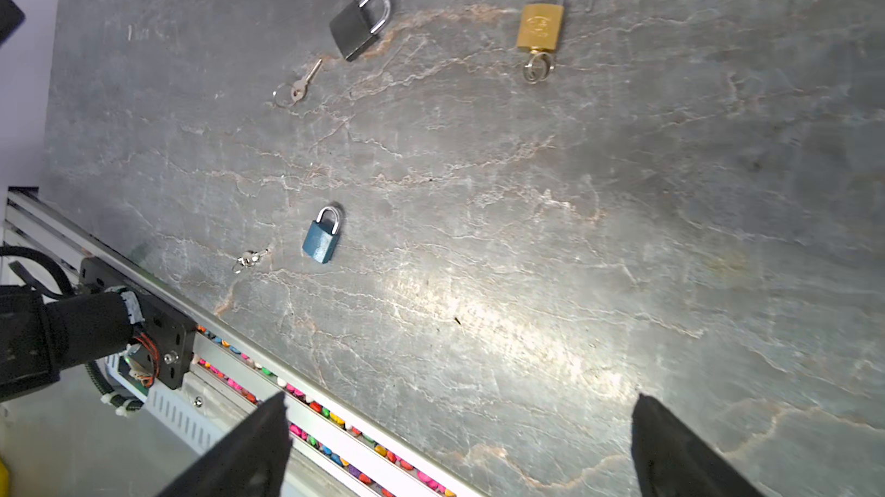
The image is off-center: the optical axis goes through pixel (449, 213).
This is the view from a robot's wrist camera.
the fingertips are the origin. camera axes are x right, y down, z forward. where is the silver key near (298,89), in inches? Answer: (-5.3, -5.7, 8.5)
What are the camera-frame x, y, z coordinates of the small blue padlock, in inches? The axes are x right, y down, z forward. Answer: (-4.3, 1.0, 11.5)
